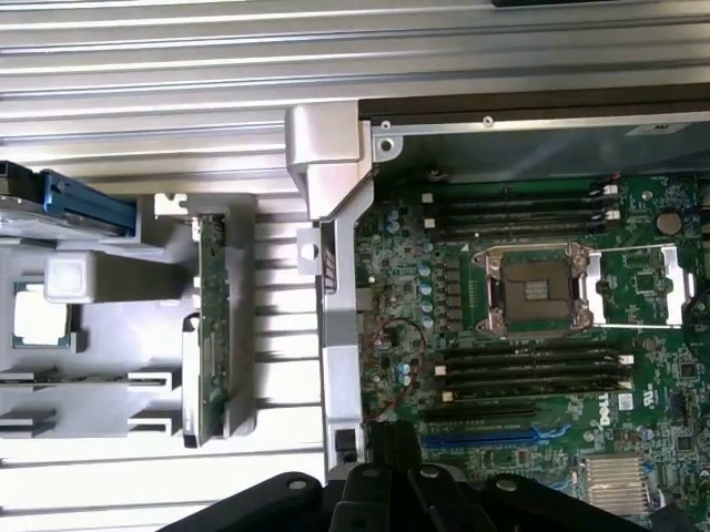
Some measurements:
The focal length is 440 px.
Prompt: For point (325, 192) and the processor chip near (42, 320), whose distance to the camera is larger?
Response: The processor chip near (42, 320) sits farther back.

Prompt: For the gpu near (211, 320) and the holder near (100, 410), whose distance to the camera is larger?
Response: The holder sits farther back.

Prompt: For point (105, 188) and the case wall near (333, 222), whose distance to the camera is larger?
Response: Point (105, 188) sits farther back.

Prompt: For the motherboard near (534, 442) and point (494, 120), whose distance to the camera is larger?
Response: The motherboard near (534, 442) sits farther back.

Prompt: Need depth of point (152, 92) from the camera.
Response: The depth is 38.8 centimeters.

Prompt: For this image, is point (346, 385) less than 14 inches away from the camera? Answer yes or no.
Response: yes

